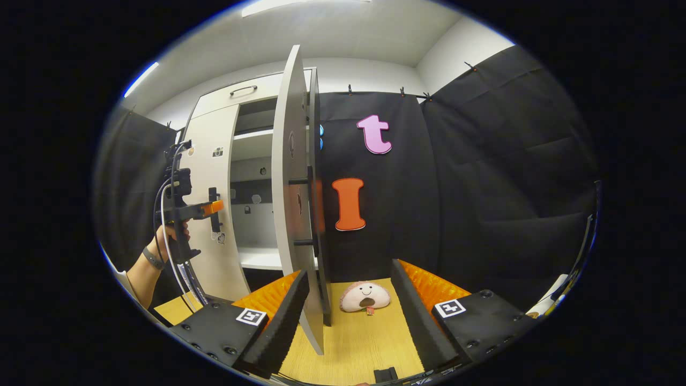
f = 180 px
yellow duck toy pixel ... not visible
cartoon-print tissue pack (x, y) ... not found
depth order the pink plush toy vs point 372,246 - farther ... point 372,246
